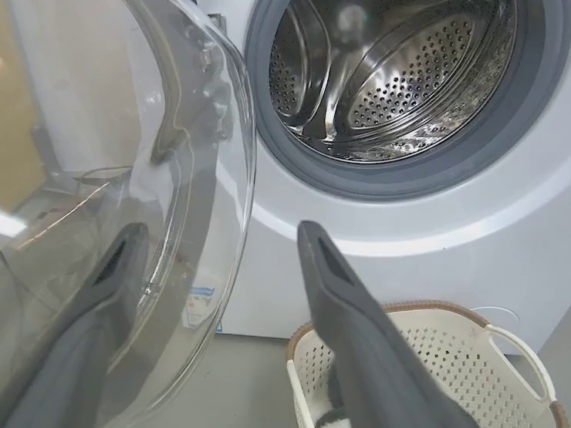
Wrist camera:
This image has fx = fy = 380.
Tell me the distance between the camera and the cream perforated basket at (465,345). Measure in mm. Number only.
584
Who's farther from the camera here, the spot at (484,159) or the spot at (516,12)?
spot at (484,159)
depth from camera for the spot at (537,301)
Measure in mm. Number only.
593
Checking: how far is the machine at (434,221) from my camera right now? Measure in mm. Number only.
534
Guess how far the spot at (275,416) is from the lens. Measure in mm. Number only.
588
